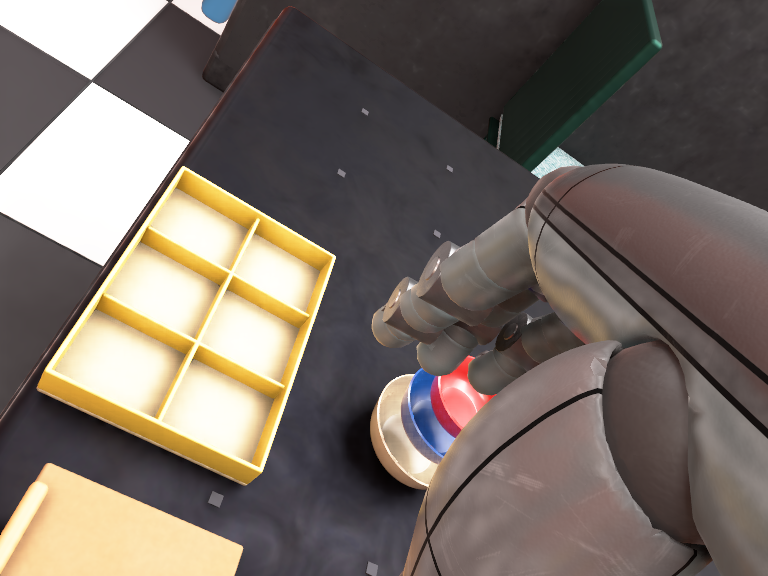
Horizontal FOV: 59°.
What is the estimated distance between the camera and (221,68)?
1.916m

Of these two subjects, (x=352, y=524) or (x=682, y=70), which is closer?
(x=352, y=524)

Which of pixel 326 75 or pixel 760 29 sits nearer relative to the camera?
pixel 326 75

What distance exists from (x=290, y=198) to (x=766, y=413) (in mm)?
736

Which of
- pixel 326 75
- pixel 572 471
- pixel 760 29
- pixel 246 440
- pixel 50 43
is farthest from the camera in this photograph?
pixel 50 43

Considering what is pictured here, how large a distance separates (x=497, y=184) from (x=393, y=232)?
0.280m

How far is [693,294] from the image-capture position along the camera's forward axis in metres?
0.085

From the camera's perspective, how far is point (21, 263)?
135.8 cm

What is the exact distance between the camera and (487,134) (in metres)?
1.811

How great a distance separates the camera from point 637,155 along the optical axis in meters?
1.872

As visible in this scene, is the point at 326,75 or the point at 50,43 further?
the point at 50,43

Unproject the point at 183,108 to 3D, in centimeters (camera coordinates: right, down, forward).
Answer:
(-55.1, -49.3, 185.2)

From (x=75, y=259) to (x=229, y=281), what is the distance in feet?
3.117

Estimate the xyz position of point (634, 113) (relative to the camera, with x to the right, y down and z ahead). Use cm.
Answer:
(66.4, -46.3, 178.7)

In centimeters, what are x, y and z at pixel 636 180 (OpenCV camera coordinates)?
(4.4, -1.9, 11.7)

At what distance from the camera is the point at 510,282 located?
16.5 cm

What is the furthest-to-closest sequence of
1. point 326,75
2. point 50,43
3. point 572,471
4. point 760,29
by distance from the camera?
point 50,43 → point 760,29 → point 326,75 → point 572,471

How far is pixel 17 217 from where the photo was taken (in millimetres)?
1407

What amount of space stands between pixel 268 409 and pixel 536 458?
21.24 inches

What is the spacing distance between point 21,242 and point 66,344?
102.1 cm

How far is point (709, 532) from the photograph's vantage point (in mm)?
73

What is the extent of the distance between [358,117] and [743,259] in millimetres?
896

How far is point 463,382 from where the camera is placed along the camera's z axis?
2.075ft
